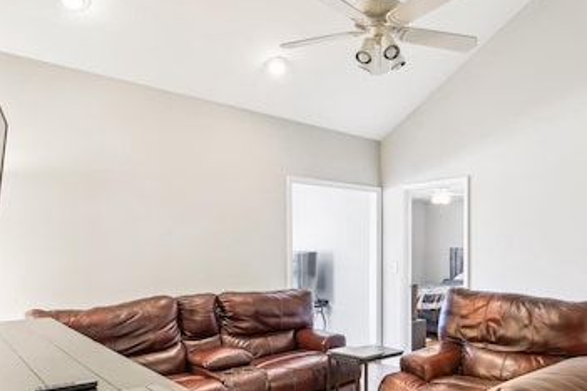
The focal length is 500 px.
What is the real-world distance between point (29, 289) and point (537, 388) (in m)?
3.52

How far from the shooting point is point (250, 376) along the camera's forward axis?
3.32m

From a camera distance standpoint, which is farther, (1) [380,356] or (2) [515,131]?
(2) [515,131]

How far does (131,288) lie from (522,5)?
4129mm

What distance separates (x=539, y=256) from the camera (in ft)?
13.5

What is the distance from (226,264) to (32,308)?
4.95 feet

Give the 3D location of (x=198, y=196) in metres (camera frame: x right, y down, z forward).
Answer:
(-0.78, 0.03, 4.49)

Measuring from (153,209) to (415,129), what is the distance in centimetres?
290

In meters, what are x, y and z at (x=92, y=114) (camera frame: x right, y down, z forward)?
(-1.43, -0.57, 4.02)

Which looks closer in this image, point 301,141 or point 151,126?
point 151,126

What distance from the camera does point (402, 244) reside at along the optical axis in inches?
220

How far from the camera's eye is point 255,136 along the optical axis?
4.88m

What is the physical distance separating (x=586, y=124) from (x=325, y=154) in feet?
8.39

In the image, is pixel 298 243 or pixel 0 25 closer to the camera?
pixel 0 25

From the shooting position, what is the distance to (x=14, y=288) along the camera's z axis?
141 inches

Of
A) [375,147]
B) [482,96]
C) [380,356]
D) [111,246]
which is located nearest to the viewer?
[380,356]

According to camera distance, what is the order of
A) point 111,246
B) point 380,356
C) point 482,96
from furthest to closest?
point 482,96, point 111,246, point 380,356

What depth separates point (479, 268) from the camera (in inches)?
182

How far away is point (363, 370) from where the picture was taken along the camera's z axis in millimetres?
3754

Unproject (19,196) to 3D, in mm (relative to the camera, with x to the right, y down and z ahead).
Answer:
(-1778, 29, 3657)

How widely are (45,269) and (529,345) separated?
3.35 meters

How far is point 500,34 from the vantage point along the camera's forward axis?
4608mm

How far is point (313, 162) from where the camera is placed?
5268mm
